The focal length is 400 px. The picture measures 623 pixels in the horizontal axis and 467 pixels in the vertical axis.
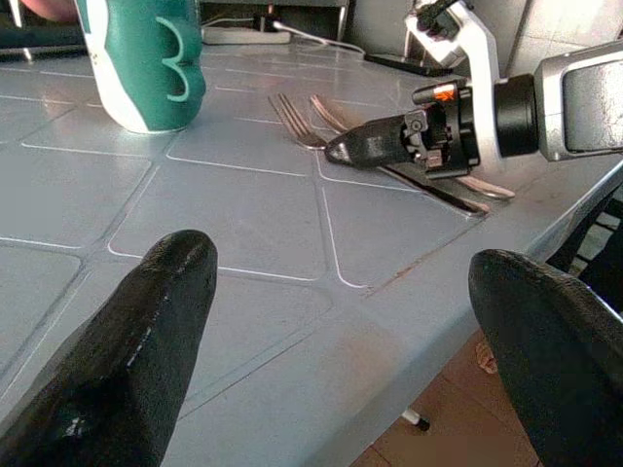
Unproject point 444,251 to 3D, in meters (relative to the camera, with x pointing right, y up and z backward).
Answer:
(0.065, -0.009, -0.200)

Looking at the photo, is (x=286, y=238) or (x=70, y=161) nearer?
(x=286, y=238)

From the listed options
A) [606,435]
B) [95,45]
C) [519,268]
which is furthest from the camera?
[95,45]

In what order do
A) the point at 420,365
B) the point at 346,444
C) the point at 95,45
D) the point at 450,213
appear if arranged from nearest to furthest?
the point at 346,444 < the point at 420,365 < the point at 450,213 < the point at 95,45

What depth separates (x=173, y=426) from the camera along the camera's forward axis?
7.7cm

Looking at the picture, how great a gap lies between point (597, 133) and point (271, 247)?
0.173 m

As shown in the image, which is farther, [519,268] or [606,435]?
[519,268]

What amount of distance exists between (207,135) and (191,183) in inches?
3.39

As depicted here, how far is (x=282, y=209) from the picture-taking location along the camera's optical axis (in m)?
0.222

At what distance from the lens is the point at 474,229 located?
22.2 cm

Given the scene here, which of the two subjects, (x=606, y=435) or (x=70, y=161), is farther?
(x=70, y=161)

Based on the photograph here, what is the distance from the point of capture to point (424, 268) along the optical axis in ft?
0.612

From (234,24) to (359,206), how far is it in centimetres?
71.0

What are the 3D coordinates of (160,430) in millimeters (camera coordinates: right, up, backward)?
(-28, -35, -70)

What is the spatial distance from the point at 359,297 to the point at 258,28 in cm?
74.6

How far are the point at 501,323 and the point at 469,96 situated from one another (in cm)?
17.8

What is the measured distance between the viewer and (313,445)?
0.362 ft

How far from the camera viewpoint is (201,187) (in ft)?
0.779

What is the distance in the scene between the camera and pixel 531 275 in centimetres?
8.1

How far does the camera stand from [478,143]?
0.227m

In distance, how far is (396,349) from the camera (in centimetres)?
14.3

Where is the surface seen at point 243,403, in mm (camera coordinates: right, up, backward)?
(-22, -51, -119)

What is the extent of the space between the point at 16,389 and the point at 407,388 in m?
0.124
